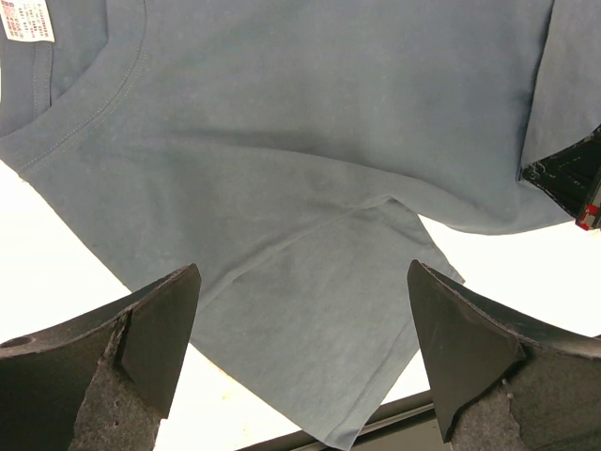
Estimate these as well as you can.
Are the camera and the t-shirt at x=310, y=122 separated by more than 0.1 m? (Y/N)
Y
What is the true 3D distance from the t-shirt at x=310, y=122 to the spot at pixel x=361, y=198? Answer in m. Just the number.
0.077
Is it more than 0.7 m from the camera to the spot at pixel x=361, y=198? (Y/N)
N
